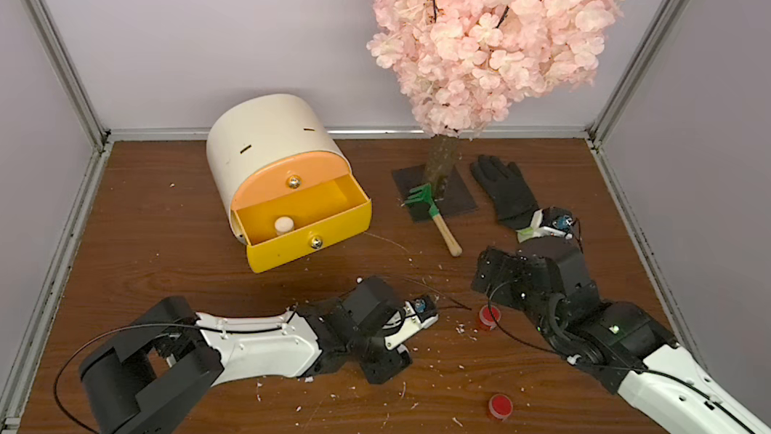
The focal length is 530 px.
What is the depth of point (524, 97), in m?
0.802
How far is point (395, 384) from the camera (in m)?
0.867
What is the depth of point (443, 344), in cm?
90.8
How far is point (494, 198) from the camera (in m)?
1.097
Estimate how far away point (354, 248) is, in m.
1.042
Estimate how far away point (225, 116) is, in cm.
94.7
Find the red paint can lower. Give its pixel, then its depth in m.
(501, 405), 0.814 m
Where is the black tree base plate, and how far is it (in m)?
(454, 198), 1.105 m
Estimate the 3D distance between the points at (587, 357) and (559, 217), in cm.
20.5
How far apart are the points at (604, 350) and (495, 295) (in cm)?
19.1
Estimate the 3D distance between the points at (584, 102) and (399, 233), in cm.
53.5
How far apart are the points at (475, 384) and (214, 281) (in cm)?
49.0
